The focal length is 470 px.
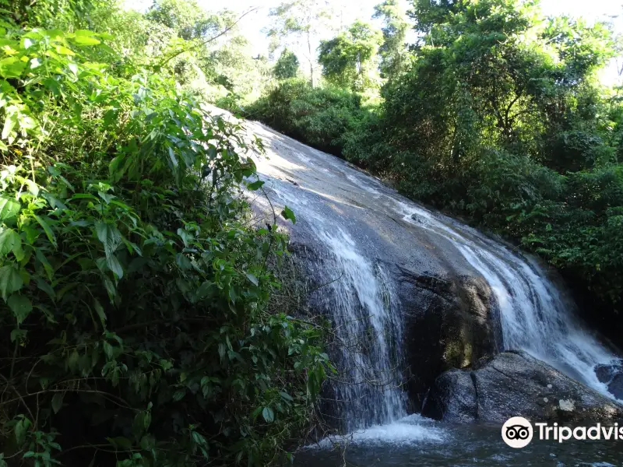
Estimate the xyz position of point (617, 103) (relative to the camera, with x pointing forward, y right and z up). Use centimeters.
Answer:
(1359, 901, 381)

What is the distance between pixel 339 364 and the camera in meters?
5.34

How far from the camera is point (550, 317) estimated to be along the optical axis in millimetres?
8798

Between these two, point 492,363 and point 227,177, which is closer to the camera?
point 227,177

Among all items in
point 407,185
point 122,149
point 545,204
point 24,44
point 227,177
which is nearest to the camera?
point 24,44

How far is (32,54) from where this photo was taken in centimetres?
259

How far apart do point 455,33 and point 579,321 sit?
9008mm

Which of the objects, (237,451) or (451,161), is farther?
(451,161)

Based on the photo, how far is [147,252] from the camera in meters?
2.60

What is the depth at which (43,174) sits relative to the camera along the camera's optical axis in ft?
9.42

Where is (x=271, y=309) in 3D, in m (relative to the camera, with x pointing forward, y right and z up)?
(3.76, -0.32, -0.60)

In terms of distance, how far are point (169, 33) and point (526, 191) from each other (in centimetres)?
1135

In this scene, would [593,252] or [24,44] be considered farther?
[593,252]

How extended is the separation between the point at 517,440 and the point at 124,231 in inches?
190

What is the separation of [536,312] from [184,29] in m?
23.8

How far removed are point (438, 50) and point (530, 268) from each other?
7.01 m

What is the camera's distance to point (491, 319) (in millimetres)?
7359

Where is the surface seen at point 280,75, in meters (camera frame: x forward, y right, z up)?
(32.83, -2.12, 11.00)

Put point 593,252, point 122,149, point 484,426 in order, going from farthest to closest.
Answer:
point 593,252 > point 484,426 > point 122,149

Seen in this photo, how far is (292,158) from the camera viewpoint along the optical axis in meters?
11.9

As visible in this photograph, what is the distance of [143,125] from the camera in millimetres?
2966

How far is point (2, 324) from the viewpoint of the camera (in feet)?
8.02

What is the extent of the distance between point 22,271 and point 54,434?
86 cm
